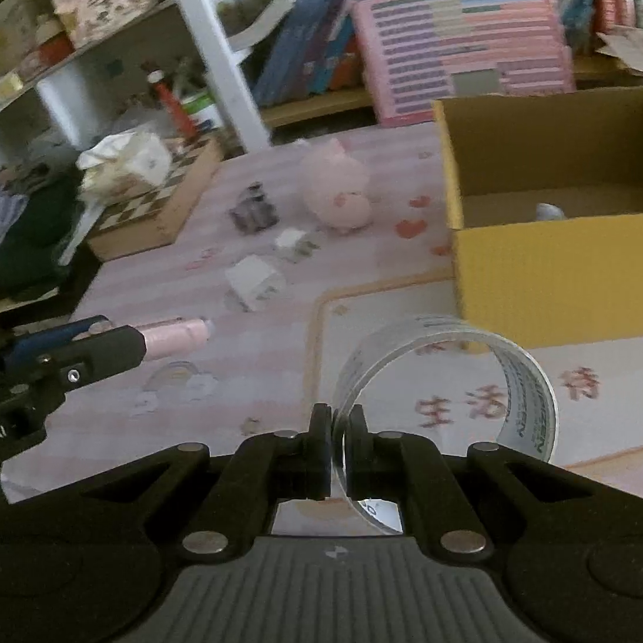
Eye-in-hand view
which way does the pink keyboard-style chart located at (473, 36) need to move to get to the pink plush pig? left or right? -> left
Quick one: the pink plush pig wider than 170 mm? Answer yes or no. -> no
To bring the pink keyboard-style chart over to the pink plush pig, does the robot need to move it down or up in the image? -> down
